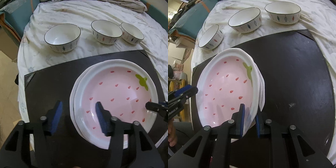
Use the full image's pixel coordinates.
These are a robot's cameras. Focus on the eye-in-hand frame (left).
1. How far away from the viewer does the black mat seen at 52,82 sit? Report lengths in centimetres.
20.0cm.
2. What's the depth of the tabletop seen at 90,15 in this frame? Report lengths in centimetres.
29.8cm.
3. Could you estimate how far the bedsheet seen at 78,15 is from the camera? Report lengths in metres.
0.297m.
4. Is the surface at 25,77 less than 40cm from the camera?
Yes.
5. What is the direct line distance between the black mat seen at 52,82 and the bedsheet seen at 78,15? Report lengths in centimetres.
36.6cm.
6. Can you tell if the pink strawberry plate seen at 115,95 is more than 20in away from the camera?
No.
